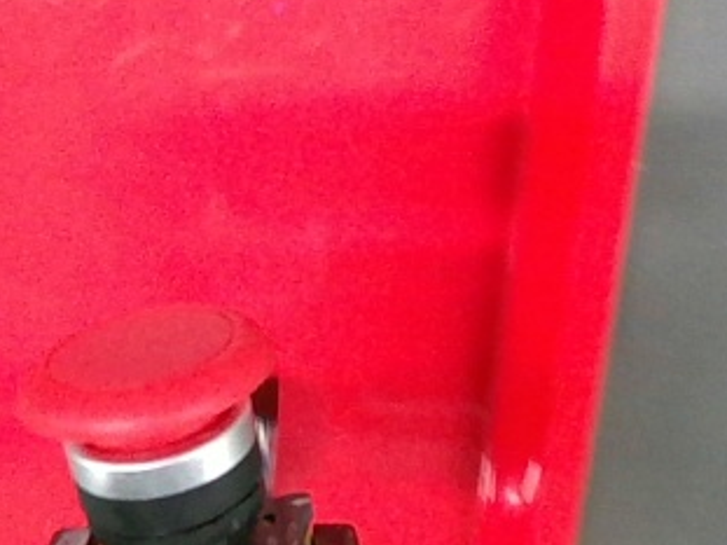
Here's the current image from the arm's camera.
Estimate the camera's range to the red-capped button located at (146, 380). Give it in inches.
Roughly 5.1 inches.
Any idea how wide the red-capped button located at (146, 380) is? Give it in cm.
Roughly 3.8 centimetres.
